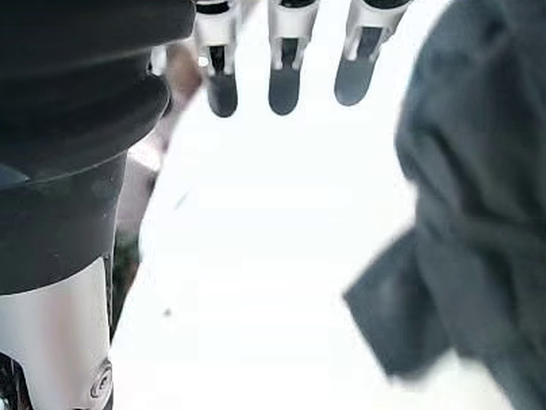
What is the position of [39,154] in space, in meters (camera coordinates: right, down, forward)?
(-0.031, -0.007, 0.055)

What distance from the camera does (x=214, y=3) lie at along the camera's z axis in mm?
142

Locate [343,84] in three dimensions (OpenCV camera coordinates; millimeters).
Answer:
(31, -54, 198)

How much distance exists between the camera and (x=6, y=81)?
0.164 feet

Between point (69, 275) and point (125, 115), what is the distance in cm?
3.0

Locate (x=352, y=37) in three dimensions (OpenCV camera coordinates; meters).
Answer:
(0.029, -0.062, 0.166)

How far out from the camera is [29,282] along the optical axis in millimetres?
68

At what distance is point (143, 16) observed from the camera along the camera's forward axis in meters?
0.062

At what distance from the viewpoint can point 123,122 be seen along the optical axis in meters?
0.064

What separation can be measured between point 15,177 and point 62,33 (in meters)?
0.020

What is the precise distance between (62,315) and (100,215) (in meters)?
0.021

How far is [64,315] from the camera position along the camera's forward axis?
0.074 metres

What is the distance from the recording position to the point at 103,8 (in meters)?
0.055

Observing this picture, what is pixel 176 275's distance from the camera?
2.673 feet

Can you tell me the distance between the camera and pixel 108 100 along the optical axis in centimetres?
6.2
